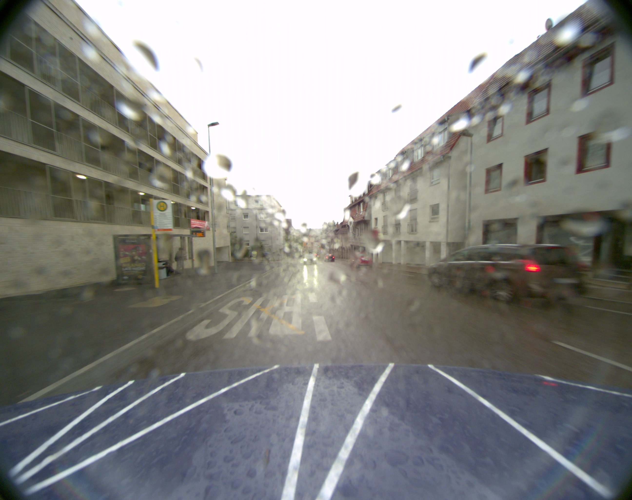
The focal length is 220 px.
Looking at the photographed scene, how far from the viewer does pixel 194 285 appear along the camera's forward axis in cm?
1089

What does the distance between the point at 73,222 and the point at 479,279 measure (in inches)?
666

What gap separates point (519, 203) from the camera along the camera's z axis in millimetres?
10508

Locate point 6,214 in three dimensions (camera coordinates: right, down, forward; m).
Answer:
(-11.31, -1.39, 8.09)

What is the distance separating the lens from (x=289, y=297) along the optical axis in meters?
8.26

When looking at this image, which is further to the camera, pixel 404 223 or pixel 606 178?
pixel 404 223

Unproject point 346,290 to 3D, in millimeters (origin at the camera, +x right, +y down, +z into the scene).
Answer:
(1190, 1548, 9037)

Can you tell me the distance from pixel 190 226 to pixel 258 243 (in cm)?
2326

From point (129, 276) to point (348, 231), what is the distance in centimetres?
4290

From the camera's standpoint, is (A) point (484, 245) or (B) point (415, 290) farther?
(A) point (484, 245)

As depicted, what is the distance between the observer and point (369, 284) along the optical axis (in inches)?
401

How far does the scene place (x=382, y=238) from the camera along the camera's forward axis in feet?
88.9

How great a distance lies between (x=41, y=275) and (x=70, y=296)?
2.16 m

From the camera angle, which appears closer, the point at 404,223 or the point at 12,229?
the point at 12,229

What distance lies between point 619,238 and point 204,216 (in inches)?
1245

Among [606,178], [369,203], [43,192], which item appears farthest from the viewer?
[369,203]

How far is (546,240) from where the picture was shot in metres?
9.66

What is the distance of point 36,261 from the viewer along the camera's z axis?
8931 millimetres

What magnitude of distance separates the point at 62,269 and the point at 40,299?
2733 millimetres

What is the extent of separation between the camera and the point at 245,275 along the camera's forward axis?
1614 centimetres

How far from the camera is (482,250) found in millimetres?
12537

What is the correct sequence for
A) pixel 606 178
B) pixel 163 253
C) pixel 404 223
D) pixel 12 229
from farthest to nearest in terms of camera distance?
pixel 404 223 > pixel 163 253 > pixel 12 229 > pixel 606 178

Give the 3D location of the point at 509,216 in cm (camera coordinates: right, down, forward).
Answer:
(949, -176, 1095)
